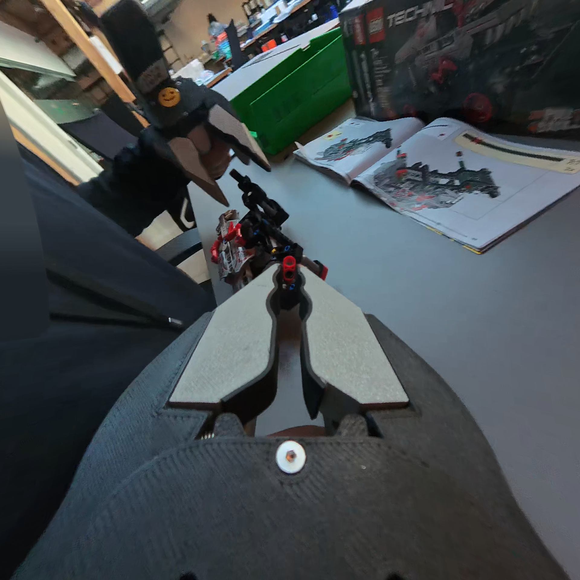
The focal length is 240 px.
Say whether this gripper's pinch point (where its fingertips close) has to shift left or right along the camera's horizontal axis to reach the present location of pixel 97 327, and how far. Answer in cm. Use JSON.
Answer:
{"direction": "left", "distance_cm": 16.3}

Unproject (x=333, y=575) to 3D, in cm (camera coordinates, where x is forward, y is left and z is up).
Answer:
(3.7, -0.7, -4.3)

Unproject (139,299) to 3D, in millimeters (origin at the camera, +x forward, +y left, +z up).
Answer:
(257, 159, -10)

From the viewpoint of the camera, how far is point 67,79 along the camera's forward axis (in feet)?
15.324

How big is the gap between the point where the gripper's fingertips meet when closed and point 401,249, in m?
0.134

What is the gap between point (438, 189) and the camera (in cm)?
25.3

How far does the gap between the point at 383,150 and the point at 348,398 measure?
1.178 feet

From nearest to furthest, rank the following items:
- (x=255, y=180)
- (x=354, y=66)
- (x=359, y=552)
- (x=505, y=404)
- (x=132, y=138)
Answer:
(x=359, y=552) < (x=505, y=404) < (x=354, y=66) < (x=255, y=180) < (x=132, y=138)

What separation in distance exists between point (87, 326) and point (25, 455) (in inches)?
3.61

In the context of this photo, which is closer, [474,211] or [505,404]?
[505,404]

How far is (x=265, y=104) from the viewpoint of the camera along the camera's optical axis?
18.02 inches

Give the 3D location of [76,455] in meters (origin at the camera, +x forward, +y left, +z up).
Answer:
(0.156, 0.136, -0.106)

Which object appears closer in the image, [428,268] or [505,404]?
[505,404]

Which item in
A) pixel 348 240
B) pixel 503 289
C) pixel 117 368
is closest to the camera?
pixel 503 289

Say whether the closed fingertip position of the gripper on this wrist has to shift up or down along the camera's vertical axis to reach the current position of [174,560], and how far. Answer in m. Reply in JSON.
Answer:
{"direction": "down", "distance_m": 0.056}

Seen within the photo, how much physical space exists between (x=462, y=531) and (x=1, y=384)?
0.220 m

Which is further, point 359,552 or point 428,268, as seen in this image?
point 428,268

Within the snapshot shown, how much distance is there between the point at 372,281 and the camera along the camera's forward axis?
8.80 inches

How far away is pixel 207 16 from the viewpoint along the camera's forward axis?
15.620 feet

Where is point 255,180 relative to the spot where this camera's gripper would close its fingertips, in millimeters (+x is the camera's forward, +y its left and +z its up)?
(342, 70, 209)

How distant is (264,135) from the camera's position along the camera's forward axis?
49.0 cm

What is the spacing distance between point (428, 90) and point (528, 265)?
259 mm

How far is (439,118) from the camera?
0.983 feet

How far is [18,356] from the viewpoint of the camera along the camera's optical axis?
15.3cm

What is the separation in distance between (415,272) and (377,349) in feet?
0.511

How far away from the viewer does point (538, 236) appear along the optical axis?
0.182 m

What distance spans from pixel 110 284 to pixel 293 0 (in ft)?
13.665
